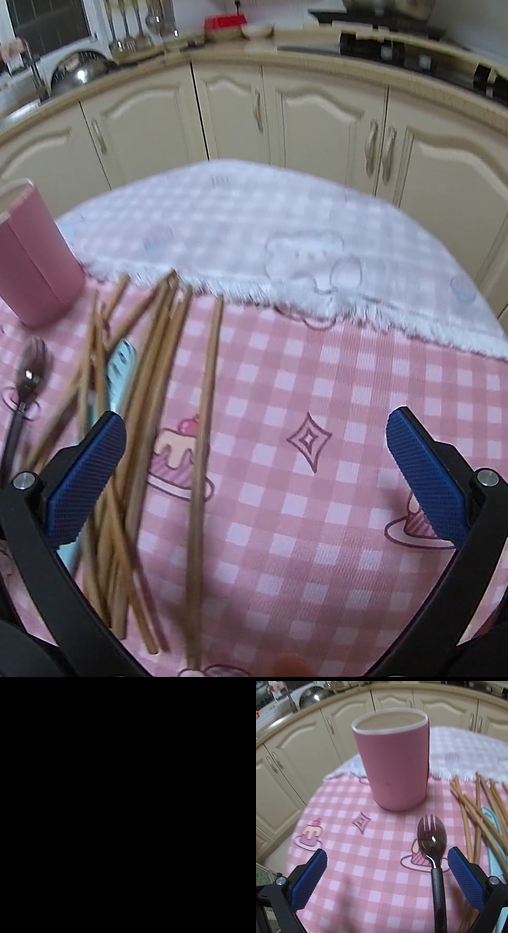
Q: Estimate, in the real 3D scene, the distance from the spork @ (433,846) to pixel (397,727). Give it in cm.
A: 14.6 centimeters.
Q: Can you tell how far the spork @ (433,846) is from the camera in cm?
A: 14.3 centimeters.
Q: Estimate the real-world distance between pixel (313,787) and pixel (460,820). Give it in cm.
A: 109.1 centimeters.
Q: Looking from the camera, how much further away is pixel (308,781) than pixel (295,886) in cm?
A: 92.0 centimeters.
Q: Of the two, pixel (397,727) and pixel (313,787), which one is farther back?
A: Pixel (313,787).
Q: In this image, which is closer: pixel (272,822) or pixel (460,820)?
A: Pixel (460,820).
